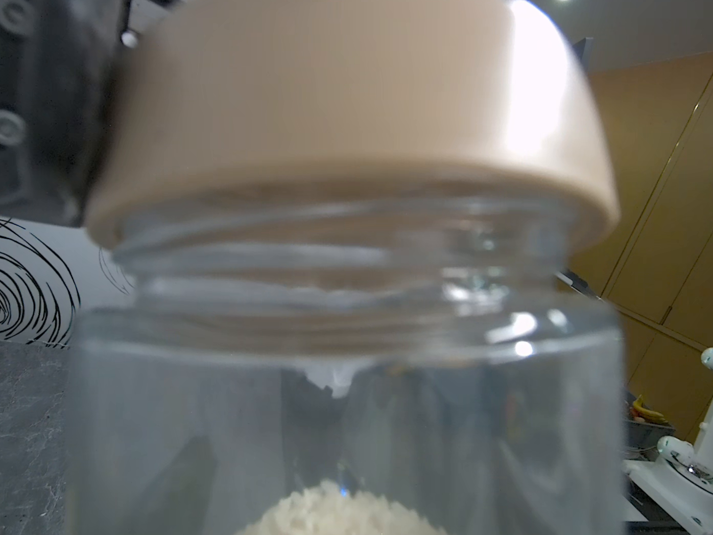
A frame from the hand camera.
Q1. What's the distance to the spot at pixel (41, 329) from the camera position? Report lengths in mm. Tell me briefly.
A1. About 620 mm from the camera.

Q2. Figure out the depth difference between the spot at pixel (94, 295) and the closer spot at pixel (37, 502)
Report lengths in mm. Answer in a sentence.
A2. It's 252 mm deeper.

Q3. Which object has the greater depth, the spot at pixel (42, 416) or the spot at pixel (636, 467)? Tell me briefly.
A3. Farther: the spot at pixel (636, 467)

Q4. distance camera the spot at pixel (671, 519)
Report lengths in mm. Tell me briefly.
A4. Looks like 686 mm.

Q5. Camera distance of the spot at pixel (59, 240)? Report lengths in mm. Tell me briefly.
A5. Roughly 582 mm.

